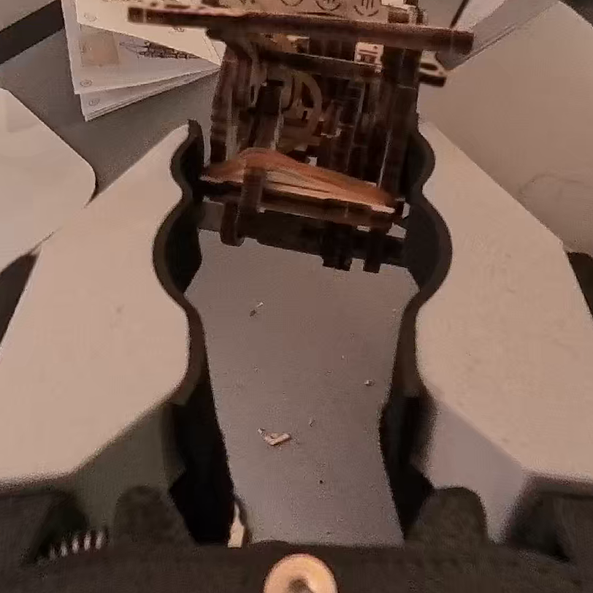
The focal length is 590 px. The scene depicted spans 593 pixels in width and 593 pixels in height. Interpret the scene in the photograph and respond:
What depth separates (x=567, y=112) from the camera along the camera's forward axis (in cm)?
26.8

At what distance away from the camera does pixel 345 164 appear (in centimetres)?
12.6

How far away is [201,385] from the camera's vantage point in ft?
0.255

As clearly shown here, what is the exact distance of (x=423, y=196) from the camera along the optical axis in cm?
10.3

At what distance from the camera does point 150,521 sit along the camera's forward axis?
0.206 ft

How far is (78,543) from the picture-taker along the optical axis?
0.236ft

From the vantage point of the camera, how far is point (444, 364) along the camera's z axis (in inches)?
3.01
